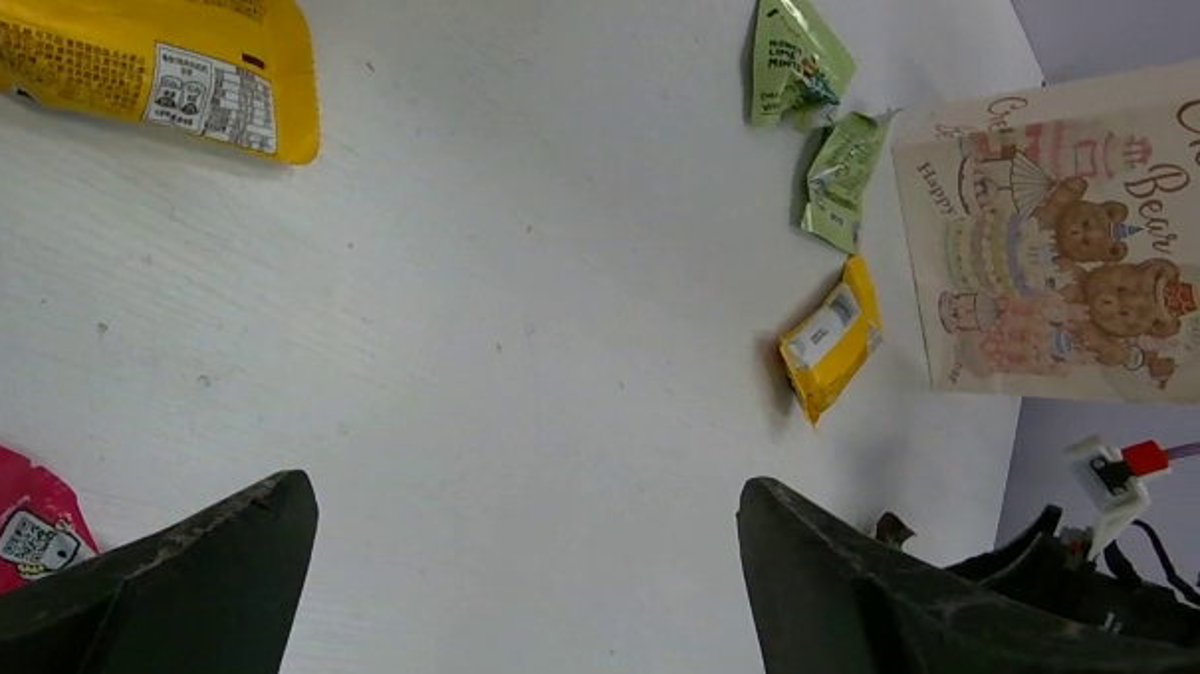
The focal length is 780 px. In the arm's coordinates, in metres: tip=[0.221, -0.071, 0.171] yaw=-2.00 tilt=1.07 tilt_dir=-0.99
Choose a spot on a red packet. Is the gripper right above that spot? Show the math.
Red packet: at (6, 524)
Where the gripper would land: (215, 437)
Gap right in the image ~ -0.062 m
Gap up in the image ~ -0.020 m
Image right, in the arm's axes = (cos(yaw), sin(yaw)) = (cos(-2.00), sin(-2.00)) = (-0.416, -0.909)
Image up, in the arm's axes = (-sin(yaw), cos(yaw)) = (0.909, -0.416)
Move = gap right * image right + gap up * image up = -0.062 * (-0.416, -0.909) + (-0.020) * (0.909, -0.416) = (0.008, 0.065) m
Target = tip + move = (0.221, -0.071) + (0.008, 0.065) = (0.229, -0.006) m
Length of the move = sqrt(0.008**2 + 0.065**2) = 0.065 m
Lined up (within 0.02 m)? 0.065 >= 0.02, so no
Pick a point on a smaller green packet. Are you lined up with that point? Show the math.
Smaller green packet: at (840, 173)
Where the gripper would land: (215, 437)
Gap right in the image ~ 0.385 m
Gap up in the image ~ 0.149 m
Image right, in the arm's axes = (cos(yaw), sin(yaw)) = (cos(-2.00), sin(-2.00)) = (-0.416, -0.909)
Image up, in the arm's axes = (-sin(yaw), cos(yaw)) = (0.909, -0.416)
Move = gap right * image right + gap up * image up = 0.385 * (-0.416, -0.909) + 0.149 * (0.909, -0.416) = (-0.025, -0.412) m
Target = tip + move = (0.221, -0.071) + (-0.025, -0.412) = (0.196, -0.483) m
Length of the move = sqrt((-0.025)**2 + (-0.412)**2) = 0.413 m
Lined up (within 0.02 m)? 0.413 >= 0.02, so no
